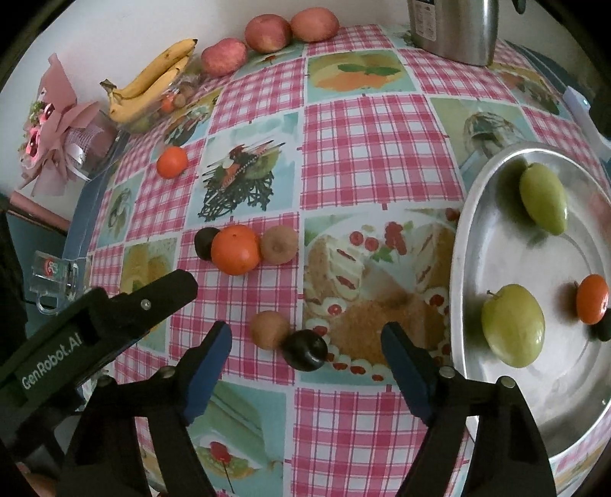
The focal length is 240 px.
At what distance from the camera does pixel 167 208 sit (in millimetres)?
220

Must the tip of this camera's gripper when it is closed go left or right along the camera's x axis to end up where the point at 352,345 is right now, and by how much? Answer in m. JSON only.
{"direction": "right", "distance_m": 0.028}

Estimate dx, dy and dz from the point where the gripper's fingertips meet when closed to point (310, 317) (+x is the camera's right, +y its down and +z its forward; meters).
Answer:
(0.002, -0.002, 0.017)

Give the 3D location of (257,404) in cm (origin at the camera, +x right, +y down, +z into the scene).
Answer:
(-3.3, 9.8, 14.1)

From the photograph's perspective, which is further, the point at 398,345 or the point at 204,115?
the point at 204,115

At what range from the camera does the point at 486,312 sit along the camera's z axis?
0.10 m

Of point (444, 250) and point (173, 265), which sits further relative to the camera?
point (173, 265)

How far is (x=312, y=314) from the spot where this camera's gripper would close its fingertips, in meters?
0.02

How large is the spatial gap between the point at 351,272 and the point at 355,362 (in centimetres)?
5.6

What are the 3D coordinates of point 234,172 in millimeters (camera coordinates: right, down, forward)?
(-65, -84, 198)

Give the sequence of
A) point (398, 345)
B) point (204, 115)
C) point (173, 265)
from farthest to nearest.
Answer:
point (204, 115)
point (173, 265)
point (398, 345)

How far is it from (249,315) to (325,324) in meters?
0.06

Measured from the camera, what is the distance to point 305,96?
0.20m

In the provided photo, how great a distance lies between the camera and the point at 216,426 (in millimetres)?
143

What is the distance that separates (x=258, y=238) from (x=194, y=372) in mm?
100

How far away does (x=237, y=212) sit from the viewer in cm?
18.5

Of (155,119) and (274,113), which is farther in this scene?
(155,119)

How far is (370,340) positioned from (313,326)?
3.6 cm

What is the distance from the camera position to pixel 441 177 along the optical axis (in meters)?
0.14

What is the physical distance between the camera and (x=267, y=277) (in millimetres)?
162

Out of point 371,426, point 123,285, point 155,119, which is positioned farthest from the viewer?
point 155,119

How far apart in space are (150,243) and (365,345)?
23.3 cm

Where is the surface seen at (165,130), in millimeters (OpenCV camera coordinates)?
(-217, -207, 276)

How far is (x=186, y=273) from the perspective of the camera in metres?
0.12

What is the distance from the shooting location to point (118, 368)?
19.4 centimetres

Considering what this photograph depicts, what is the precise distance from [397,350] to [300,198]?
0.403 ft

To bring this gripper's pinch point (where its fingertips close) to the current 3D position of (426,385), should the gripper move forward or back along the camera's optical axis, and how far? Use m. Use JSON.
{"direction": "back", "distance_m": 0.066}
